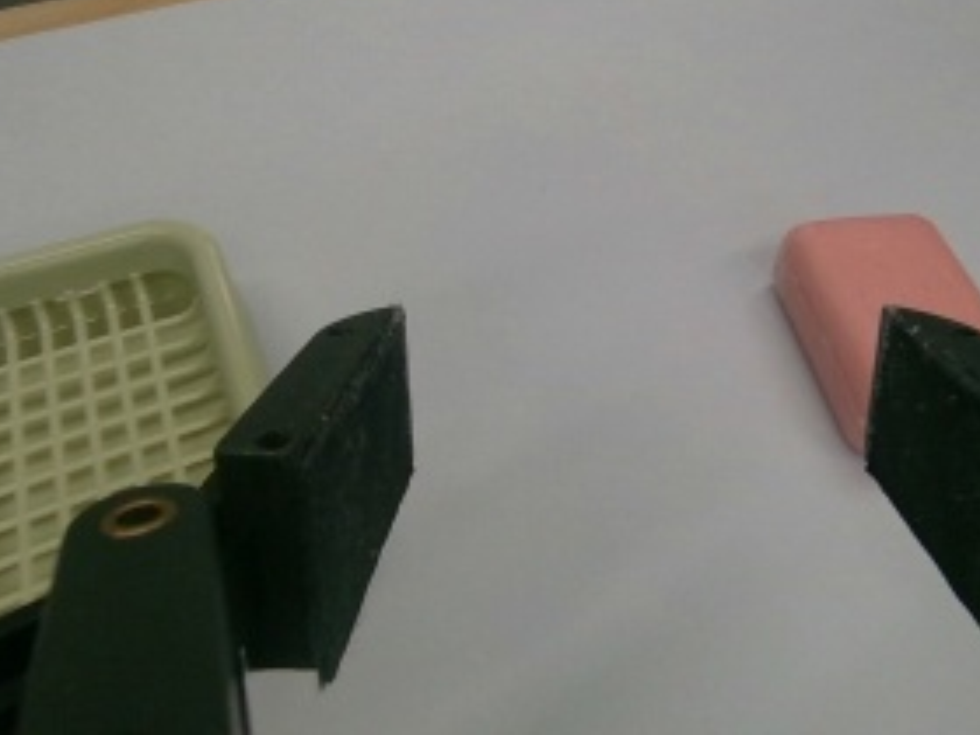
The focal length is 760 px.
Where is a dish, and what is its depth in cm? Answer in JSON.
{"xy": [29, 404], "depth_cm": 20.2}
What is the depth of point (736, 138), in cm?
31.8
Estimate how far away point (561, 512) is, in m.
0.207
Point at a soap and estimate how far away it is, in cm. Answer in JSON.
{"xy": [869, 281], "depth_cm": 22.9}
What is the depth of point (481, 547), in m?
0.199
